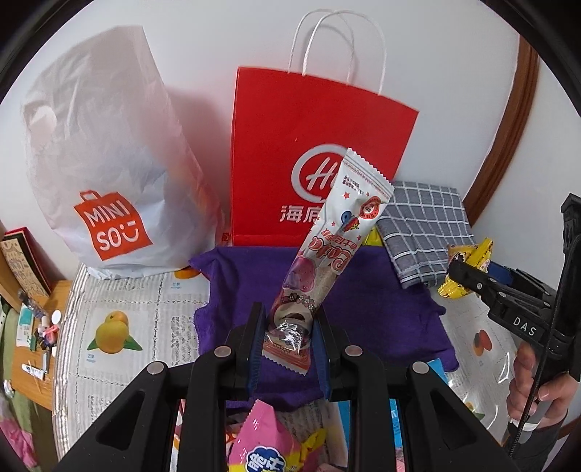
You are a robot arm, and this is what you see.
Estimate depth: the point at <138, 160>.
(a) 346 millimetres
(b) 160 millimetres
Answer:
b
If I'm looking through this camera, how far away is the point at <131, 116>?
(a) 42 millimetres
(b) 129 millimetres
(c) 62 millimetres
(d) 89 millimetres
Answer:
b
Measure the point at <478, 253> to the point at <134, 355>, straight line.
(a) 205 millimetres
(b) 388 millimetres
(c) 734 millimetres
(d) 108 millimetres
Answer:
b
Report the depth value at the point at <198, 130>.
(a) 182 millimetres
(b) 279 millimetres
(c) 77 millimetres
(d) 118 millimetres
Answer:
b
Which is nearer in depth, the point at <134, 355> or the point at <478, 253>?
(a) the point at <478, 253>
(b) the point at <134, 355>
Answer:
a
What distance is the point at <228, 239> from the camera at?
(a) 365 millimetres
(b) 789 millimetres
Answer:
a
